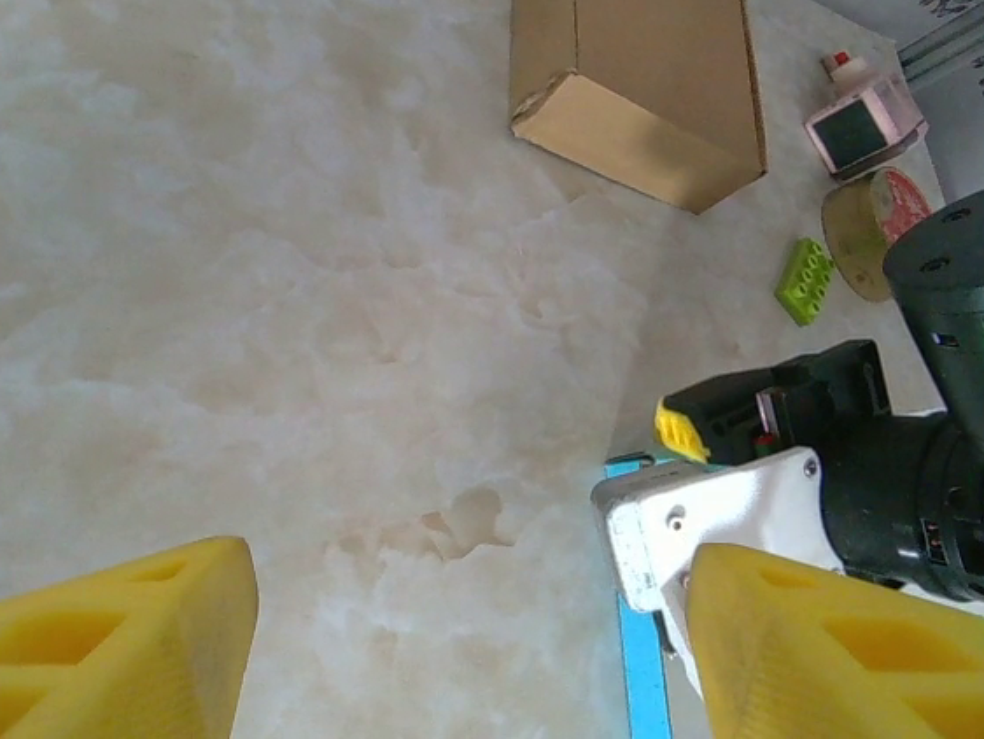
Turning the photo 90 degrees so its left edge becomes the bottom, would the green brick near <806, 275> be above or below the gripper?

Above

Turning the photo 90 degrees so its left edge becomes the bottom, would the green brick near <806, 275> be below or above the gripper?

Above

